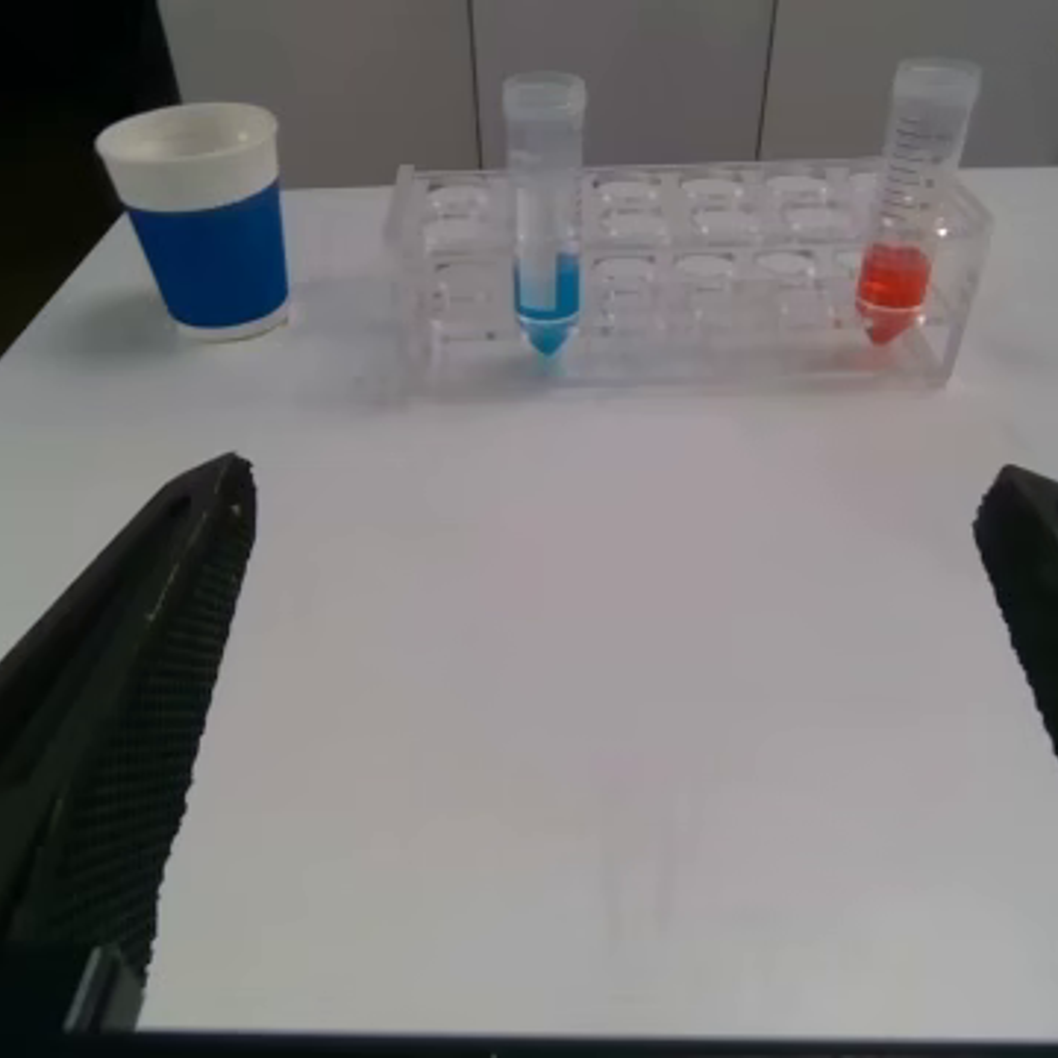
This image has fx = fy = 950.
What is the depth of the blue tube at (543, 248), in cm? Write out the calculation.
True size ≈ 10.8 cm
Edges: (543, 74), (543, 354)
Size in the image = 354 − 74 = 280 px
Depth = focal length × true size / size in the image = 950 × 10.8 / 280 = 36.6 cm
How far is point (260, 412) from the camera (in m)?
0.412
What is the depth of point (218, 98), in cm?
114.3
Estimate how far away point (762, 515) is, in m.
0.349
